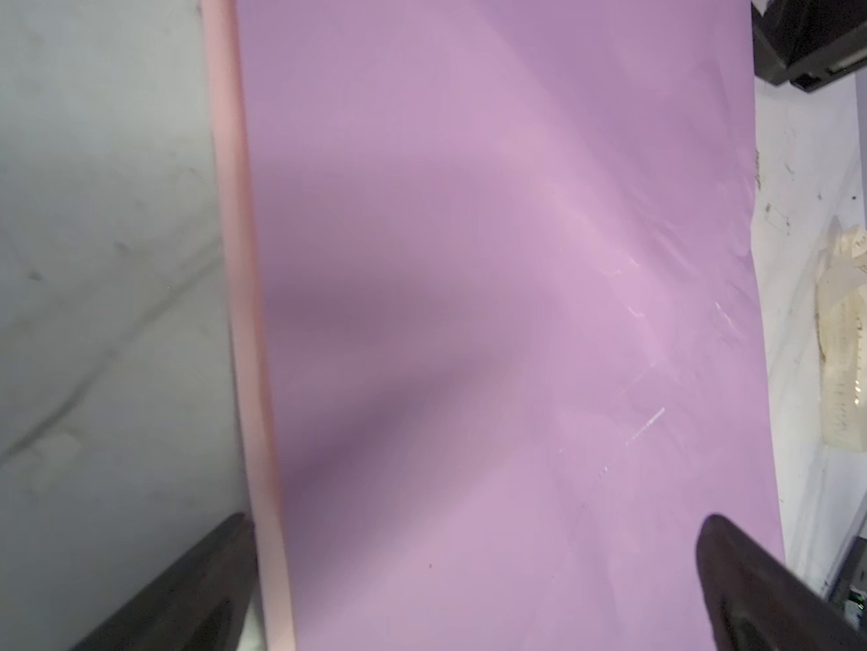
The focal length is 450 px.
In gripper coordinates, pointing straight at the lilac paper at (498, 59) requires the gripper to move up.
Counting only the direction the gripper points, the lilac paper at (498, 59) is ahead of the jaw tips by 9 centimetres.
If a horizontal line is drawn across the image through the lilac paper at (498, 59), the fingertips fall below it.
